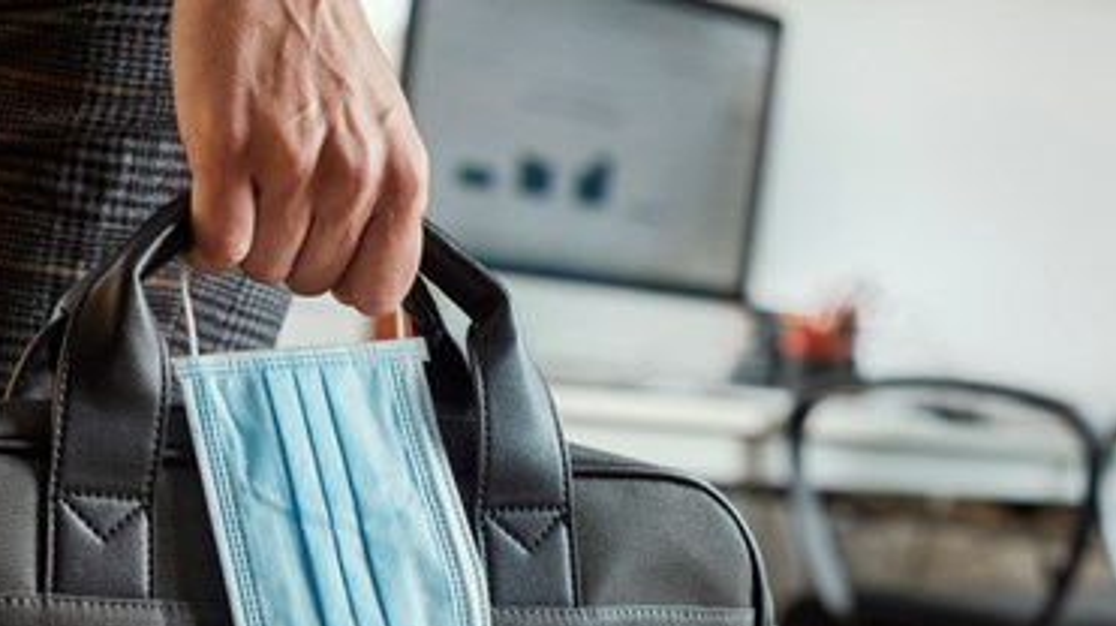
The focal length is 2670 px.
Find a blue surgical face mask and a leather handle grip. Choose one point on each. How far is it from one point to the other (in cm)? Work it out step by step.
Blue surgical face mask: at (353, 600), depth ≈ 98.1 cm
Leather handle grip: at (136, 425), depth ≈ 93.7 cm
Offset across the image ≈ 9.7 cm
Depth offset = 98.1 − 93.7 = 4.4 cm
Straight-line distance = √(offset across the image² + depth offset²) = √(9.7² + 4.4²) = 10.7 cm
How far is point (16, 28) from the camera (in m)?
1.035
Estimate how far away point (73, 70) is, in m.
1.033
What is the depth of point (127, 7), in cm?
103.7
